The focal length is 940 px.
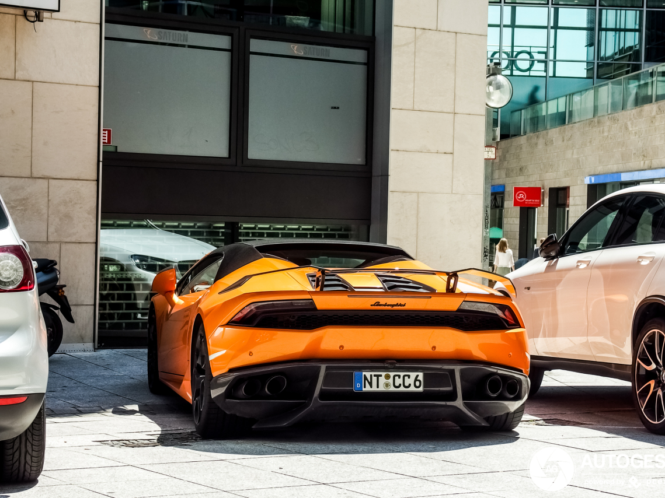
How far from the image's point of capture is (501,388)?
5.51 m

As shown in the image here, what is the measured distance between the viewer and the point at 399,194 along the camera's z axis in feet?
39.7

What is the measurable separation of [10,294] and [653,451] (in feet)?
11.7

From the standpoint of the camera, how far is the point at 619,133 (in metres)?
27.1

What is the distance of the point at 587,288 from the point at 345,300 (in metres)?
2.43

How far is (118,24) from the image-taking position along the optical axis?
37.1 ft

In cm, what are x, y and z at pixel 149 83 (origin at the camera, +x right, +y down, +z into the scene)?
(-222, -202, 1150)

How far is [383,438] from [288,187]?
22.2ft

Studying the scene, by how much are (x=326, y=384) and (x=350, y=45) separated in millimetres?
8043

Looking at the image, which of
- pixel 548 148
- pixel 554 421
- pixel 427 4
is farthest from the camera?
pixel 548 148

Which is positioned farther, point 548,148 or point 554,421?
point 548,148

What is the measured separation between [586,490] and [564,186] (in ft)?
91.3

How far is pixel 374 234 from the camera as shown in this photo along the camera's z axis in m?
12.4

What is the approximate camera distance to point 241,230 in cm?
1208

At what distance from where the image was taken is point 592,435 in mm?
5869

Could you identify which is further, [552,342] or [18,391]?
[552,342]

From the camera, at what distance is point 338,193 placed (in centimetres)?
1237

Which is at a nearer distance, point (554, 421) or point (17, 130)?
point (554, 421)

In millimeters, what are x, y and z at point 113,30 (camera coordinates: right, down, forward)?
(-2617, -2613, 11300)

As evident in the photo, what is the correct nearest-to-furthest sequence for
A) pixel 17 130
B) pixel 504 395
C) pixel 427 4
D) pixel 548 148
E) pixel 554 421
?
1. pixel 504 395
2. pixel 554 421
3. pixel 17 130
4. pixel 427 4
5. pixel 548 148

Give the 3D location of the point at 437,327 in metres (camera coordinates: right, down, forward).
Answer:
(0.59, 0.44, 5.34)

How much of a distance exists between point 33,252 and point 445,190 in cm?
520

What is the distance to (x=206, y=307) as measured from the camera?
5698 mm
